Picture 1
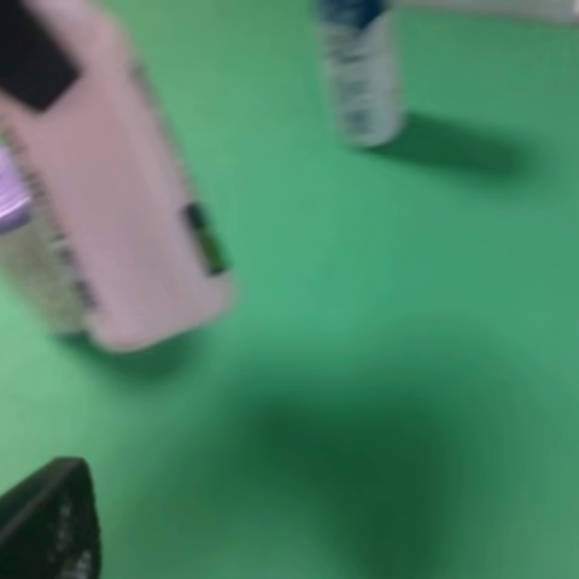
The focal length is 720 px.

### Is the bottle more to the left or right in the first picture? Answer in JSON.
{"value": "left"}

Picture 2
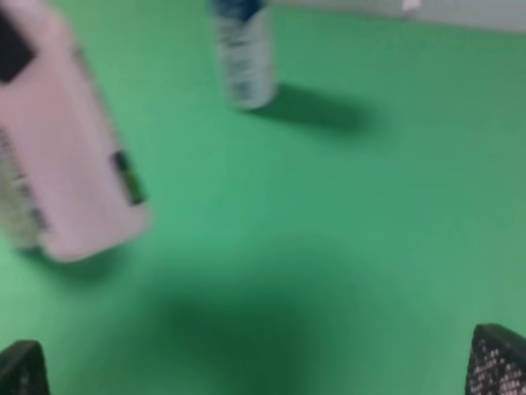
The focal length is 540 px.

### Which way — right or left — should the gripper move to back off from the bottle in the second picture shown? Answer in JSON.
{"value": "right"}

